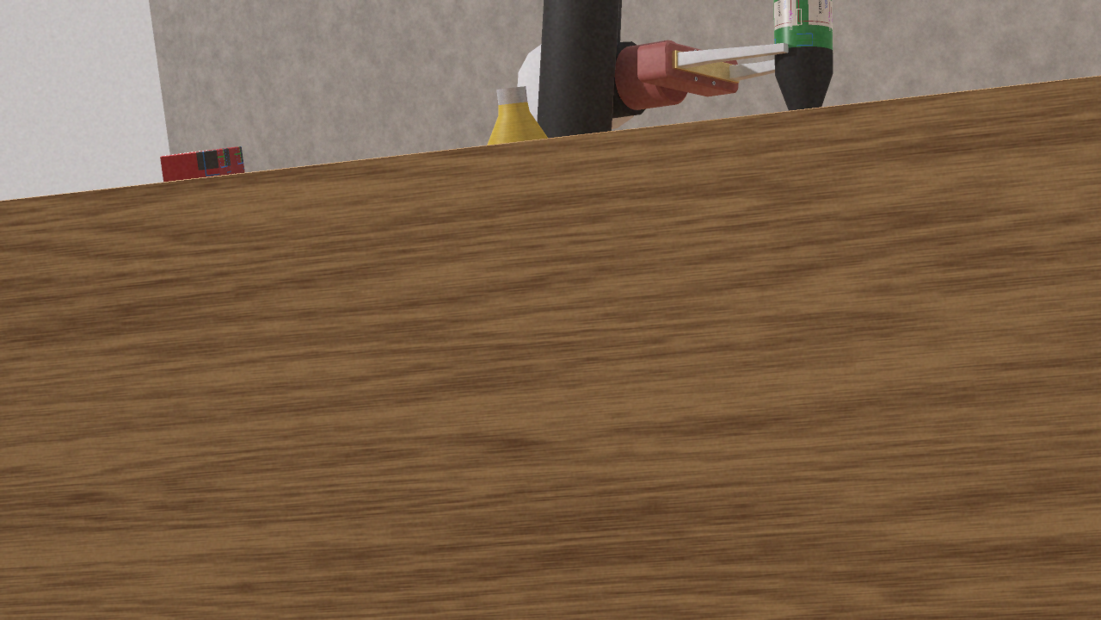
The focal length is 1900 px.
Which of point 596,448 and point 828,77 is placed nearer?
point 596,448

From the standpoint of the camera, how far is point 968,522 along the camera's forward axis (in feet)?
4.114

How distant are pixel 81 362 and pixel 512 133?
25.60 inches

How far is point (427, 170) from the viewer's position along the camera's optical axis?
1.307 m

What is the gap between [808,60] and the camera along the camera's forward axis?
1.942 metres

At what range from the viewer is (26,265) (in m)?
1.386

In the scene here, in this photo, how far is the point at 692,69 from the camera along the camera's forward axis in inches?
79.67

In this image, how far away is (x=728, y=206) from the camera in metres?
1.263

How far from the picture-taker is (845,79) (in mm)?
5056

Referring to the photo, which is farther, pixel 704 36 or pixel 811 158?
pixel 704 36

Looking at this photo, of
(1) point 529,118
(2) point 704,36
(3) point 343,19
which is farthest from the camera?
(3) point 343,19

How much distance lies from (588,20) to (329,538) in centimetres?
84.5

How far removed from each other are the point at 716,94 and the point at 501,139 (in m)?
0.305

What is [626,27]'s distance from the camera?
18.212 ft

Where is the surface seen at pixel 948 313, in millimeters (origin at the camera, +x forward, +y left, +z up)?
(1239, -259, -2)

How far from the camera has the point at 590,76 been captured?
2.043 metres

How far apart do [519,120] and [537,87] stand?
200 millimetres

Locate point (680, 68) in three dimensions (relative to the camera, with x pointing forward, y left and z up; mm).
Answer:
(2006, -138, 255)

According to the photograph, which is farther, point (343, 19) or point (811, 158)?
point (343, 19)

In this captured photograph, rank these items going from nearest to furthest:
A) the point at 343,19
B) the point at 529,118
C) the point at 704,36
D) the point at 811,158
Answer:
1. the point at 811,158
2. the point at 529,118
3. the point at 704,36
4. the point at 343,19

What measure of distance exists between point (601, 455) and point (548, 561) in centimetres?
8.5

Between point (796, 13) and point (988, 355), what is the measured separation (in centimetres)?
78.5

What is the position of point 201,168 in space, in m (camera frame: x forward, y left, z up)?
(1.901, 0.349, 0.141)
